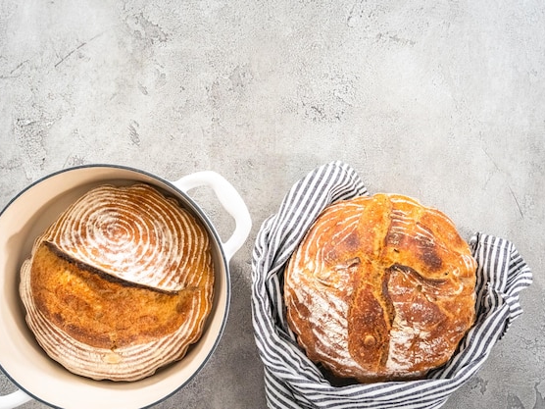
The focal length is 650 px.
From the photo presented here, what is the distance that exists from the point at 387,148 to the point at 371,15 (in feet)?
0.78

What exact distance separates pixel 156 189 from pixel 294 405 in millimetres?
409

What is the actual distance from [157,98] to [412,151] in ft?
1.50

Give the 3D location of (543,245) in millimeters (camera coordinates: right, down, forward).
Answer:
(489, 74, 1168)

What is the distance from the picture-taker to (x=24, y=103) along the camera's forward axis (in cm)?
113

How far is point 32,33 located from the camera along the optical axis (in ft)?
3.74

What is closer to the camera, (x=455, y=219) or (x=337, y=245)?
(x=337, y=245)

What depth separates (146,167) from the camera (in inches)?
44.4

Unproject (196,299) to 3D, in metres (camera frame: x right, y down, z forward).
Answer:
(-0.11, 0.14, 0.96)

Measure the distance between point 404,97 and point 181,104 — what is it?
1.29 feet

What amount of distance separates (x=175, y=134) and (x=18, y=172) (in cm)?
28

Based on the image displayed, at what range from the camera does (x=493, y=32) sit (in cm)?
117

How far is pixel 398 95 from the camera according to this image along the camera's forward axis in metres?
1.15

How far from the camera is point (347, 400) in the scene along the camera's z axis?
0.98 metres

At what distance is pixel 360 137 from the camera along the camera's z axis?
45.0 inches

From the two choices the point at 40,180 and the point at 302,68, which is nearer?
the point at 40,180

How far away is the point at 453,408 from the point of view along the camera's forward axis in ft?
3.78

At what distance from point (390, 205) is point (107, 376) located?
19.2 inches

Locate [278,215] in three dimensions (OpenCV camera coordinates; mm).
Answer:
(10, 17, 1021)

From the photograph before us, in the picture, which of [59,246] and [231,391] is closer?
[59,246]

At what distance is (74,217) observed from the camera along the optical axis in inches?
37.7
